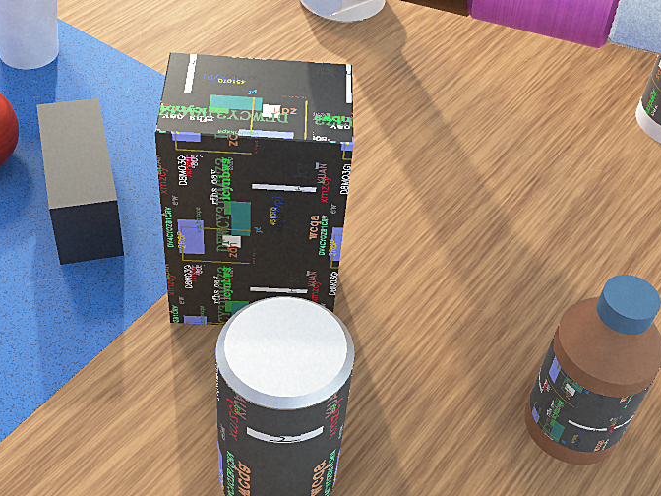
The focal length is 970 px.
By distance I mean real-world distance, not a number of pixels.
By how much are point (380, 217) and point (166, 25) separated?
27.6 cm

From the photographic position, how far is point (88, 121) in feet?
2.163

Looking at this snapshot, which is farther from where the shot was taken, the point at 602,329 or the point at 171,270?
the point at 171,270

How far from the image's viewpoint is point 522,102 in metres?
0.793

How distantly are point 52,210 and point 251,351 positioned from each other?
21.3 cm

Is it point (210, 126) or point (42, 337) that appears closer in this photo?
point (210, 126)

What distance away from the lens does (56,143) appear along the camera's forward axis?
2.109 feet

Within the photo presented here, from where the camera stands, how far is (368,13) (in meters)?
0.847

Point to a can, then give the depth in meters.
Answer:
(281,398), 0.441 meters

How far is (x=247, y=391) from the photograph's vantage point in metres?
0.443

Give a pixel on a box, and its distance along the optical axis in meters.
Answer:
[252, 181], 0.523 meters

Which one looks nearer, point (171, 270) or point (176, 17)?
point (171, 270)

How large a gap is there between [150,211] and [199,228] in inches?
5.50

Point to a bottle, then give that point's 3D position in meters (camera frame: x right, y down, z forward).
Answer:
(596, 372), at (0.140, 0.066, 0.506)

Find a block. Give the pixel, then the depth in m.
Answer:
(80, 181), 0.621 m

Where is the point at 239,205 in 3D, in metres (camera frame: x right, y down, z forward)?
(-0.050, -0.024, 0.537)

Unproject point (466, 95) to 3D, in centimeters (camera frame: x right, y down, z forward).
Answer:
(11.2, -12.5, 79.4)

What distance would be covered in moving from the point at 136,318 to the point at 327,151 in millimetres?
189

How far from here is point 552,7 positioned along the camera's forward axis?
0.511 metres

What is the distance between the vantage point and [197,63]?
1.763ft

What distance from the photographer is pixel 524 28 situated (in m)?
0.530
